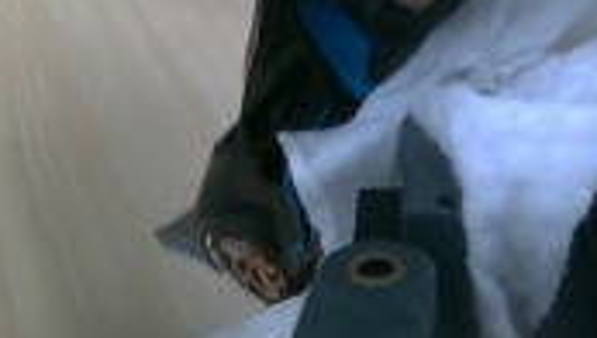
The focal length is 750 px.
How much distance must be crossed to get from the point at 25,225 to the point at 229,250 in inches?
5.39

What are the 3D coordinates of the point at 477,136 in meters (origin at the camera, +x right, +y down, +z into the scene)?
(0.020, -0.004, 0.081)

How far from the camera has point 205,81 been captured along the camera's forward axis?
0.304 meters

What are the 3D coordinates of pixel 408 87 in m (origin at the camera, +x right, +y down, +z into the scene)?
(0.014, -0.010, 0.092)

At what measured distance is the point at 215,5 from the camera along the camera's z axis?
1.108 ft

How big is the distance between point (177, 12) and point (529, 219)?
0.939ft

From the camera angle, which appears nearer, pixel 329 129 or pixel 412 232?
pixel 412 232

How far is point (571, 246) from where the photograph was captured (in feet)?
0.251

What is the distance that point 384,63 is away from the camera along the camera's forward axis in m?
0.089

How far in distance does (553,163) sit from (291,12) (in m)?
0.047

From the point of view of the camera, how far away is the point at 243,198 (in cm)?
14.4

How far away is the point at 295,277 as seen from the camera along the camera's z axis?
15.4cm

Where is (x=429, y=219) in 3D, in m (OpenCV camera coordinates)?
(0.014, 0.005, 0.077)

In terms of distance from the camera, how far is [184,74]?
12.17 inches

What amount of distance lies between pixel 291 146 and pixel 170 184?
6.83 inches

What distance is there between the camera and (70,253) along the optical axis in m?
0.262

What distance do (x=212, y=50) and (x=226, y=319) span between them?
0.420 feet

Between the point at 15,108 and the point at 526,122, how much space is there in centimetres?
27.9

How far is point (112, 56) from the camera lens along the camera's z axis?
331 mm
